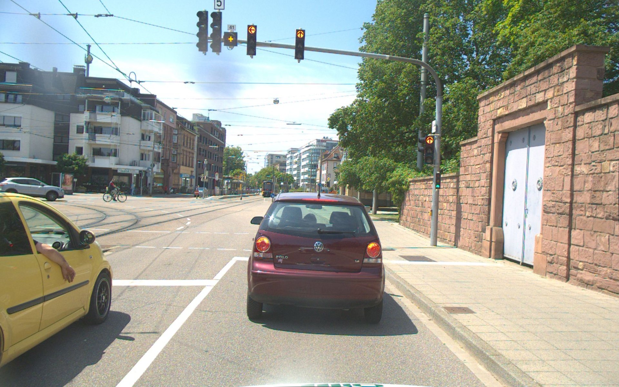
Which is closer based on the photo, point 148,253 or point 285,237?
point 285,237

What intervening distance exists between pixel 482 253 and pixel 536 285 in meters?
4.63

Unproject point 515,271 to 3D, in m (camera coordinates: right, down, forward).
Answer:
(3.90, 1.50, 10.08)

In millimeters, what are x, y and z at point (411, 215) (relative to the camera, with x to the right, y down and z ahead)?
(4050, 1024, 21837)

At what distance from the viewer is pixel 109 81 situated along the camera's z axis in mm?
73720

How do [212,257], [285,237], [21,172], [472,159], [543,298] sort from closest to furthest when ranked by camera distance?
[285,237]
[543,298]
[212,257]
[472,159]
[21,172]

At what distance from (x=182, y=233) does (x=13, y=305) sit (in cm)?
1341

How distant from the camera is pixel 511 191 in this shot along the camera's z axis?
1217 centimetres

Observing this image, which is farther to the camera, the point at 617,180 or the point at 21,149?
the point at 21,149

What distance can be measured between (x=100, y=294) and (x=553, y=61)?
859 centimetres

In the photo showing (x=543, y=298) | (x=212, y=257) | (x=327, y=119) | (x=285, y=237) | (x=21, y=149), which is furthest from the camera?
(x=21, y=149)

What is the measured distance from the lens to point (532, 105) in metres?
10.7

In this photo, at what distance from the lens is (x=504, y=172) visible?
41.0 ft

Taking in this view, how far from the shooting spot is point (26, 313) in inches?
160

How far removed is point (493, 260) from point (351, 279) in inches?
291

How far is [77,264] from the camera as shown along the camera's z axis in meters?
5.06

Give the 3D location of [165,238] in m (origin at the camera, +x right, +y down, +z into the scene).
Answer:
(-4.32, 1.34, 15.11)

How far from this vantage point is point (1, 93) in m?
64.2

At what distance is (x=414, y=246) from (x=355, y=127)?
12.5 metres

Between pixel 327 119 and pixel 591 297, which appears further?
pixel 327 119

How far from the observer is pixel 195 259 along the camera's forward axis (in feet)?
36.1

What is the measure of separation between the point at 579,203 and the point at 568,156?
833 millimetres

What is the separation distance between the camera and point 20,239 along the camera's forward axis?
418 cm
